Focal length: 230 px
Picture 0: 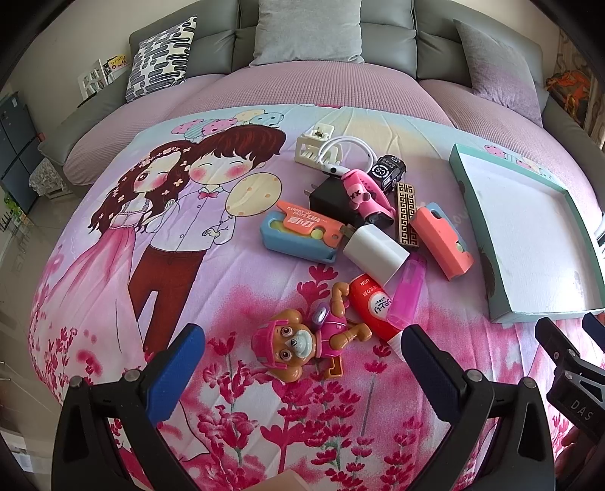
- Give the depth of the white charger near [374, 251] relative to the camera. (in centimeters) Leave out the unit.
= 16.2
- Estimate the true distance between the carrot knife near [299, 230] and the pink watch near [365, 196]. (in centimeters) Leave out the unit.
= 6.1
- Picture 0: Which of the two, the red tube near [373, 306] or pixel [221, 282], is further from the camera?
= pixel [221, 282]
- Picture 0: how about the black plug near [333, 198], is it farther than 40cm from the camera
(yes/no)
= no
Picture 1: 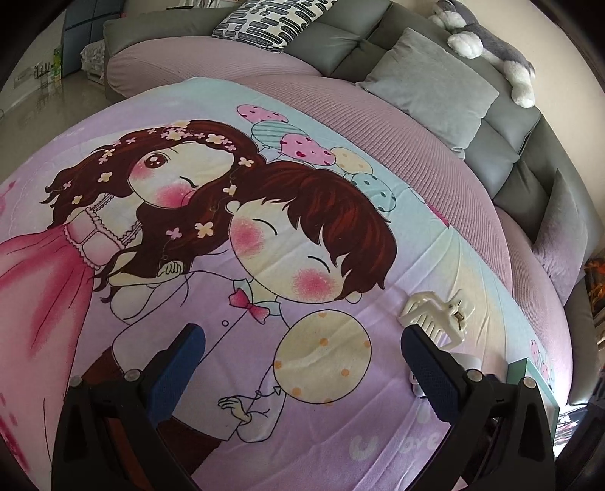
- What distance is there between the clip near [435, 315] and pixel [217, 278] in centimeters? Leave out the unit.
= 14.8
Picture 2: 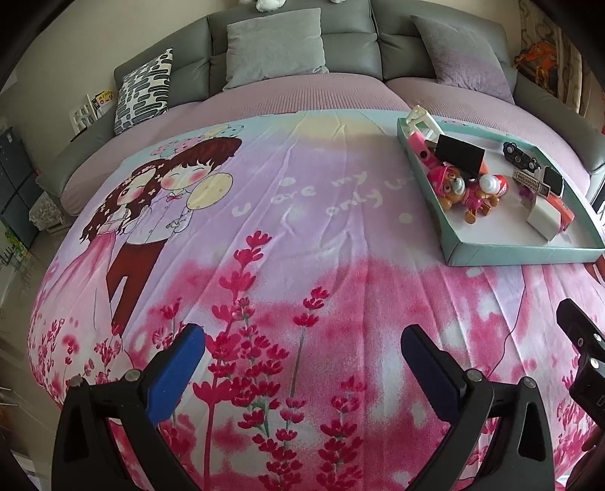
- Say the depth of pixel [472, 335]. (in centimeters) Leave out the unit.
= 12.2
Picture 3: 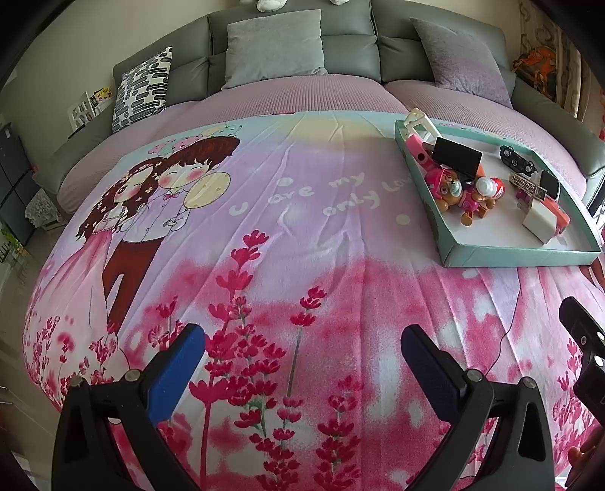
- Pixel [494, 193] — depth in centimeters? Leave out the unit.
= 16.0
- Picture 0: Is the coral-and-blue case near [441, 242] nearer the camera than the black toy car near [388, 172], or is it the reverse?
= coral-and-blue case
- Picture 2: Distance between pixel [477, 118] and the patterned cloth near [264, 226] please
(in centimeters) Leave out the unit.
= 57.9
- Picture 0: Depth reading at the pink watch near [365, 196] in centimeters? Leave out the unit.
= 17.3
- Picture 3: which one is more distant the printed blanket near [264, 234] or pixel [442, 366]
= printed blanket near [264, 234]
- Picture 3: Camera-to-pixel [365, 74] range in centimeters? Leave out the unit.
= 71.2
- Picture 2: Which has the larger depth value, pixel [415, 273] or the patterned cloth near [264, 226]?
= patterned cloth near [264, 226]
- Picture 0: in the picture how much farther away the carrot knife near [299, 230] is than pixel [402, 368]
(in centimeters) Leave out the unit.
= 4.8
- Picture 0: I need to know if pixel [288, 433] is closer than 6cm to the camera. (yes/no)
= no
